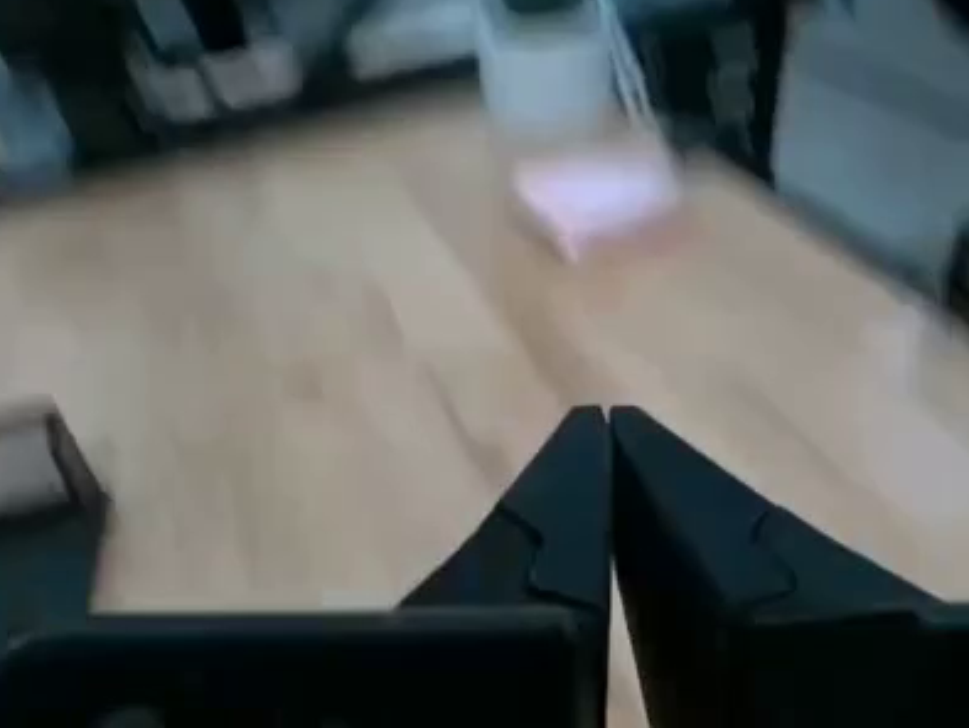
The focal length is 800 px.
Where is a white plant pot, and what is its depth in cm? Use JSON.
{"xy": [544, 52], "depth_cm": 54.0}
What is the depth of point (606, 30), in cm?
55.2
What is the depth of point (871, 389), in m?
0.34
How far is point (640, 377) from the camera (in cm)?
35.8
